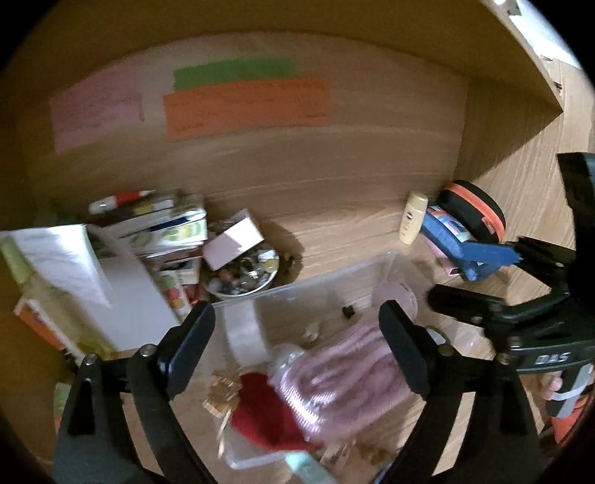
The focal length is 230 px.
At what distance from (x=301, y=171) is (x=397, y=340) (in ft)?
0.873

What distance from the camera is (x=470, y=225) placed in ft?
1.063

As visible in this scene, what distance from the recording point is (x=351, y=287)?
287 mm

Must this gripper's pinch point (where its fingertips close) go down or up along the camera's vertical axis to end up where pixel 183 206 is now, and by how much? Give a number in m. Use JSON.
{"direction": "up", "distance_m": 0.074}

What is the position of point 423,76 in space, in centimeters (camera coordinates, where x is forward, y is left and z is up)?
(26.0, -20.5, 26.8)

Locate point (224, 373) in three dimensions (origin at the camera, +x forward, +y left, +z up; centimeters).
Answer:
(15.6, 6.0, -10.7)

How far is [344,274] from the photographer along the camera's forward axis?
0.263m

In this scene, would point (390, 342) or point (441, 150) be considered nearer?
point (390, 342)

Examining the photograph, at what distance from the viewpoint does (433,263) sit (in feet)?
1.210

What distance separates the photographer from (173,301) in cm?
22.3

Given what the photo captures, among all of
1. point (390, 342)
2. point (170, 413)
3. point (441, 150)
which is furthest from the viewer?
point (441, 150)

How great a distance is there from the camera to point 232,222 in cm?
28.8

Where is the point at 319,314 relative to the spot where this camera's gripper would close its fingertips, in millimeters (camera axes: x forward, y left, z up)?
(159, -29, -62)

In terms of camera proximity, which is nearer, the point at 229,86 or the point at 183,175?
the point at 229,86

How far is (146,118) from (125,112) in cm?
3.1

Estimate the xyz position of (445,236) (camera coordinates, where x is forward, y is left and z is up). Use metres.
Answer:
(0.340, -0.258, 0.008)

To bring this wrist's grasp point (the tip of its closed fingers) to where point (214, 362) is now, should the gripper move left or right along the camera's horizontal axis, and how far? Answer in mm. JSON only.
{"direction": "left", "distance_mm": 77}

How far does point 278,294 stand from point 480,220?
0.357m

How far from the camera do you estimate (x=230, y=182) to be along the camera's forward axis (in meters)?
0.286

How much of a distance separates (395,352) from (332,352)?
3.45 inches

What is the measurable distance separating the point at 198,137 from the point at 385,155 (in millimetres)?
280

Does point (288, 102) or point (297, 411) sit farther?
point (288, 102)

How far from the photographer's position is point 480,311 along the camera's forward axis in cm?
9.2

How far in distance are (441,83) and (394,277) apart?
0.351 metres

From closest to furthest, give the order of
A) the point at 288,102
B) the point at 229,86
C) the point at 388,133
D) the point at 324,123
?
the point at 229,86, the point at 288,102, the point at 324,123, the point at 388,133

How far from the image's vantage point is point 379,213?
403 mm

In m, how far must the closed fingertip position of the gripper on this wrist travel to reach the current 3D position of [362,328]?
0.079
